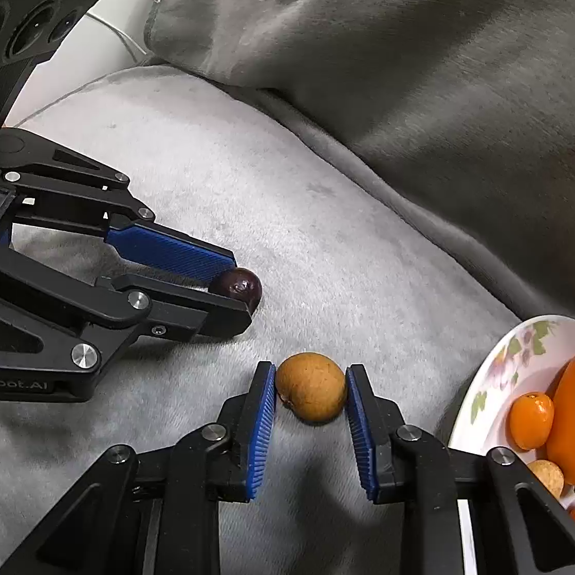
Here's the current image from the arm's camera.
In this image, is the brown fruit at pixel <311, 393> narrower than 4 cm?
Yes.
distance camera the brown fruit at pixel <311, 393>
I need it in cm. Reply in plain English.
Around 10.6 cm.
I'd like the distance from the camera to the plate at pixel <504, 368>. I need it in cm. Reply in plain English.
I'd say 11.5 cm.
